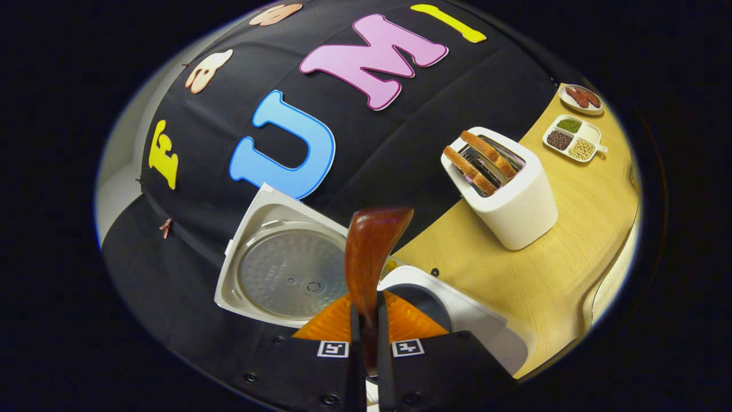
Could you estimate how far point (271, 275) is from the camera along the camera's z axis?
0.772ft

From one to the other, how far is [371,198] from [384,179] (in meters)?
0.072

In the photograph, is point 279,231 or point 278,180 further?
point 278,180

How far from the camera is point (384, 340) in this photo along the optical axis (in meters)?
0.070

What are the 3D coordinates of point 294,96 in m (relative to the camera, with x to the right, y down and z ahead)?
(-0.193, -0.344, 0.378)

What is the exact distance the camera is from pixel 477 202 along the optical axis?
0.732 ft

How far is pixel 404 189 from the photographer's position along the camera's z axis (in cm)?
52.4

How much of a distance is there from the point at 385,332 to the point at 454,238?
40.5 cm

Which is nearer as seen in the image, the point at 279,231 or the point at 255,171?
the point at 279,231

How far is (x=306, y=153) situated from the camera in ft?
1.498

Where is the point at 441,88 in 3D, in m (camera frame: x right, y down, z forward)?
(0.201, -0.365, 0.358)

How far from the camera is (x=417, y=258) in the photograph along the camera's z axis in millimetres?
498

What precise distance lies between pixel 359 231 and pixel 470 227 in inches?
15.81

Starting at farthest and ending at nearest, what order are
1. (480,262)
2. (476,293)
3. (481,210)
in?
(480,262) → (476,293) → (481,210)

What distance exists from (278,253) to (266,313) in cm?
14.9

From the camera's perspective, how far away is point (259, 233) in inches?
8.60

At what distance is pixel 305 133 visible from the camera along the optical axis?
42.9 centimetres

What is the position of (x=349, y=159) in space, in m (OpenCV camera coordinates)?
(-0.047, -0.152, 0.478)

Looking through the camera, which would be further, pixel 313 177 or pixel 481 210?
pixel 313 177

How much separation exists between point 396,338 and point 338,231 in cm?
18.9

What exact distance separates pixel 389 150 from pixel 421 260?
352 millimetres

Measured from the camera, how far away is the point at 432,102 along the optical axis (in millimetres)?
385

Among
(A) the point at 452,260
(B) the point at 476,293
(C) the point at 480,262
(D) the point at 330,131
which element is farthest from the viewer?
(D) the point at 330,131
